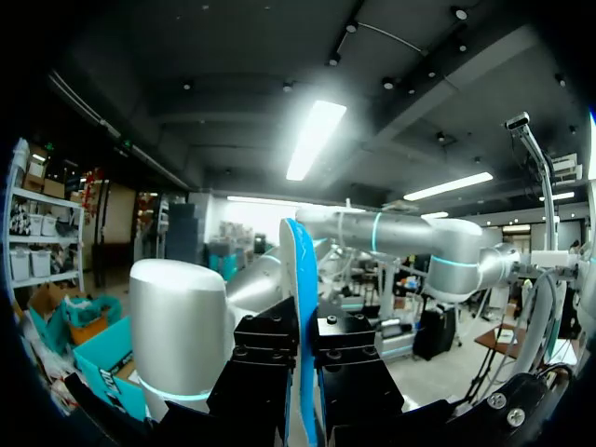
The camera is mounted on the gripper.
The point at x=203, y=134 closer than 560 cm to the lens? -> yep
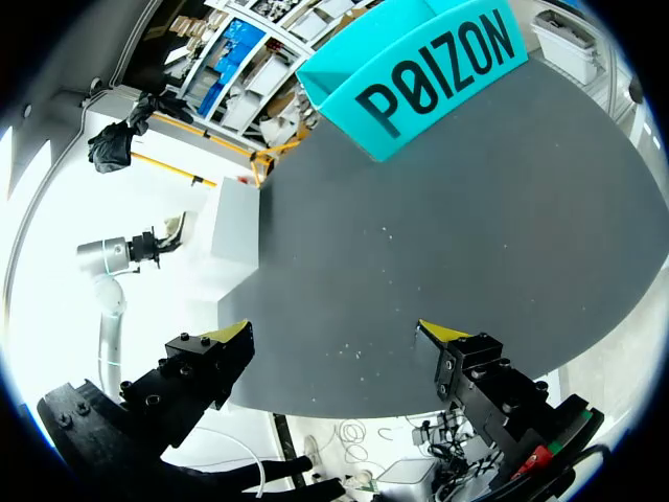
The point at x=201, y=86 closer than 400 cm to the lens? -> yep
